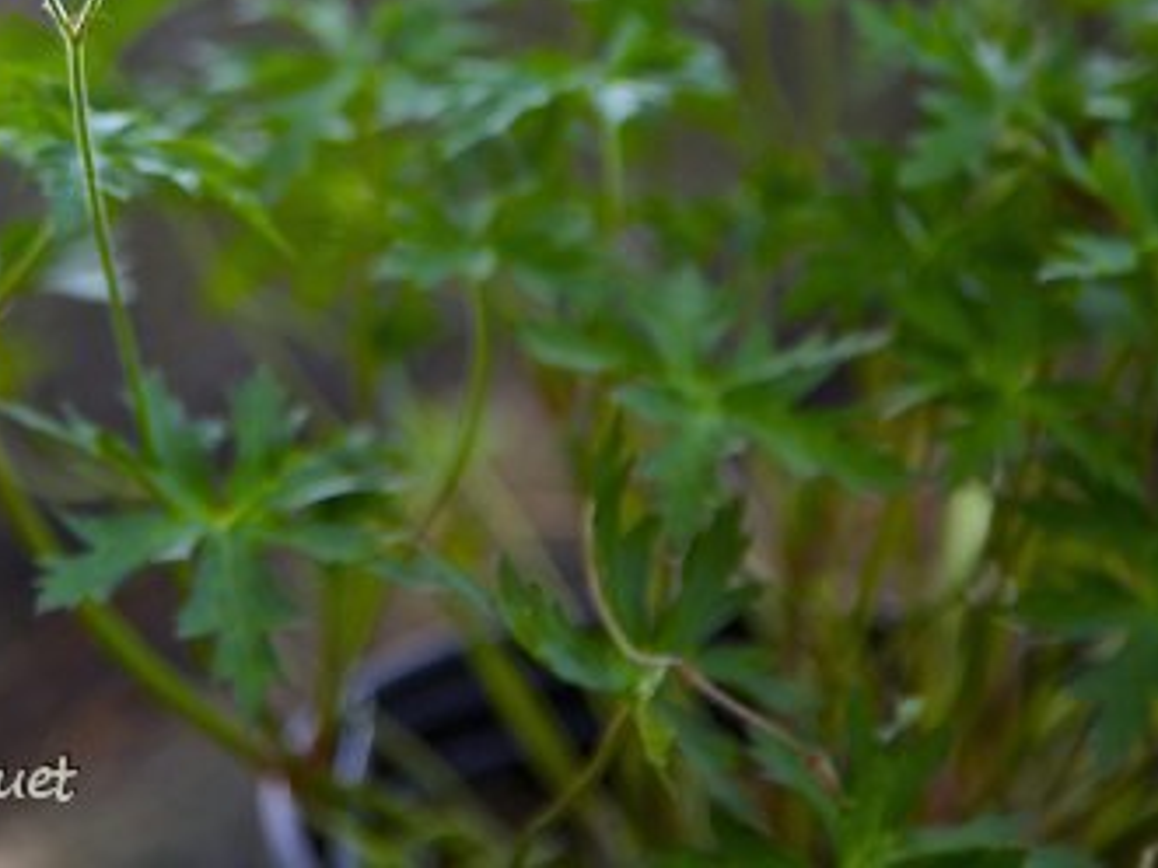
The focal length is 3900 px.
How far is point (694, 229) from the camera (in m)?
0.685
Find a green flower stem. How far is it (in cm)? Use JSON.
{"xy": [15, 491], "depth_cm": 63.2}
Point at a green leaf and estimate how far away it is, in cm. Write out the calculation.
Pixel: (110, 554)
Opposite edges: (40, 593), (183, 519)
Size in the image = sqrt((183 - 40)^2 + (593 - 519)^2) = 161 px
True size: about 2.5 cm
Distance from the camera = focal length * true size / size in the image = 3900 * 2.5 / 161 = 60.6 cm
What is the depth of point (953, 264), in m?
0.639
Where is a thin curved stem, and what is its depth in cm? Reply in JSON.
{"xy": [99, 201], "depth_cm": 56.6}
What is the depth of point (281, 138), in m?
0.665
